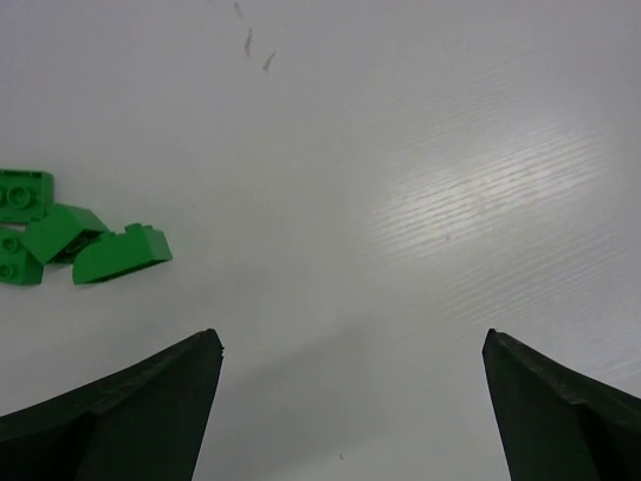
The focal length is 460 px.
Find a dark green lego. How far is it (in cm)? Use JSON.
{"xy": [54, 239], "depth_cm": 25.9}
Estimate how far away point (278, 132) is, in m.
0.294
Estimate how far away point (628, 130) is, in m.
0.311
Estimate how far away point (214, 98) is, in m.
0.291
